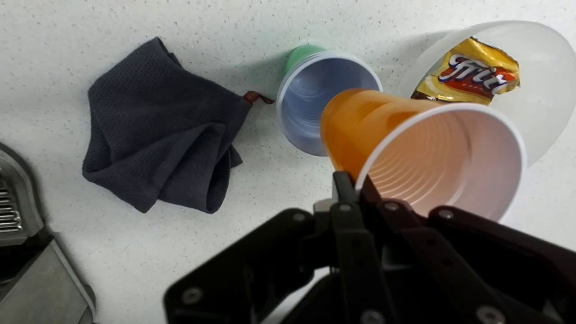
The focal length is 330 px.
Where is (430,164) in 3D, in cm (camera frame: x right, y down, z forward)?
(9.2, 0.2, 21.5)

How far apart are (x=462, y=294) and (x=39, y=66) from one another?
446 millimetres

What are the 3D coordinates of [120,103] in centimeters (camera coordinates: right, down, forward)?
(-18.4, -6.3, 35.8)

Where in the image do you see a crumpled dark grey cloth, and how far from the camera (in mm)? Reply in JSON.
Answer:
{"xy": [157, 126], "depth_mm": 381}

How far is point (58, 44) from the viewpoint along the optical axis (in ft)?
1.156

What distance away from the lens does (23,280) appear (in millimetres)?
383

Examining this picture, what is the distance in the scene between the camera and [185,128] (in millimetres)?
394

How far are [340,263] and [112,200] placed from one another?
44.8 centimetres

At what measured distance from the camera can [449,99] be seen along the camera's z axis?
1.285ft

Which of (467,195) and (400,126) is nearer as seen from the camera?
(400,126)

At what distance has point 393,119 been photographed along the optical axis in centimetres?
15.7

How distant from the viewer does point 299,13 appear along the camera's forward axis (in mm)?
360

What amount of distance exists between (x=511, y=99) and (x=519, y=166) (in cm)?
28.7

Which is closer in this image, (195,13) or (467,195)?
(467,195)

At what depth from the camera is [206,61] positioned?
37.6cm

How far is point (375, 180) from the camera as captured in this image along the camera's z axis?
238mm

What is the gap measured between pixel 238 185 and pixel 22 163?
266 millimetres

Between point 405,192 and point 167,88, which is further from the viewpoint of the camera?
point 167,88
